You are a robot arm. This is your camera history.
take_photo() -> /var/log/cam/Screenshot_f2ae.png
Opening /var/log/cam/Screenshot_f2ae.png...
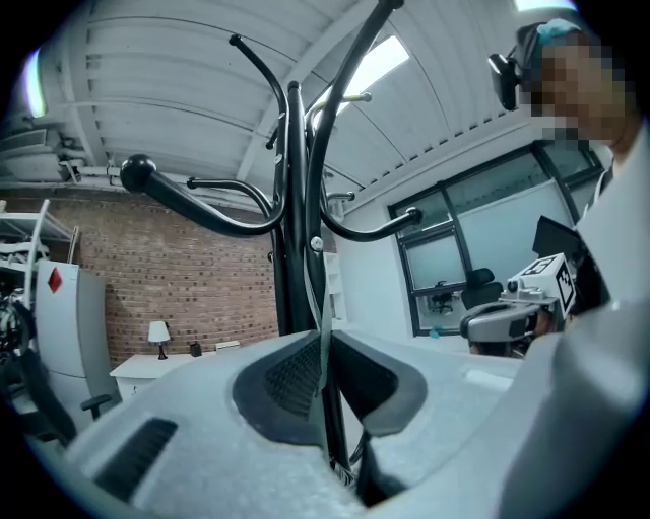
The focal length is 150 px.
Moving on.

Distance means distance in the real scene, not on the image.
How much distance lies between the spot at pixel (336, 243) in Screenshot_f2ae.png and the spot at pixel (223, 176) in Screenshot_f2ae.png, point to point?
My estimate is 2.22 m.
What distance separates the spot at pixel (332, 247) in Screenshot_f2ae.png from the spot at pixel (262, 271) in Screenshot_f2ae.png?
Somewhere around 1.45 m.
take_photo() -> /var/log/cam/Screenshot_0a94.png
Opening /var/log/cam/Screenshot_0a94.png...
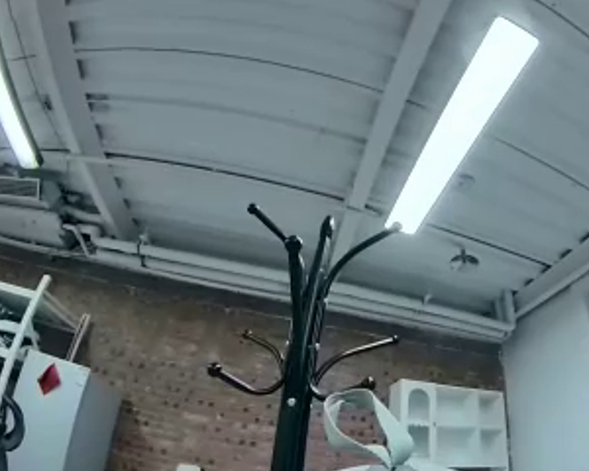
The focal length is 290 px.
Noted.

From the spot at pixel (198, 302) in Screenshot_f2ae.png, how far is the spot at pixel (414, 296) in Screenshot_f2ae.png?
Approximately 2.92 m.
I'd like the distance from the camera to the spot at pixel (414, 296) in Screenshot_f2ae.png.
Close to 2.15 m.
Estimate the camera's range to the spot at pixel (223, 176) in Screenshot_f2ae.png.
About 1.72 m.
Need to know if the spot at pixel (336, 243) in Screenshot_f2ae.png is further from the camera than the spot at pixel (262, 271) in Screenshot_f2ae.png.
Yep.
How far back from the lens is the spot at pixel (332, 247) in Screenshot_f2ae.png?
Around 2.97 m.
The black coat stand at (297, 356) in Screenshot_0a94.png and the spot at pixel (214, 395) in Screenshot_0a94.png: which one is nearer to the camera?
The black coat stand at (297, 356) in Screenshot_0a94.png is closest.
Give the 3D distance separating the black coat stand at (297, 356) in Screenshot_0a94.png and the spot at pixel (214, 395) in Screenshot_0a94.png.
~2.06 m
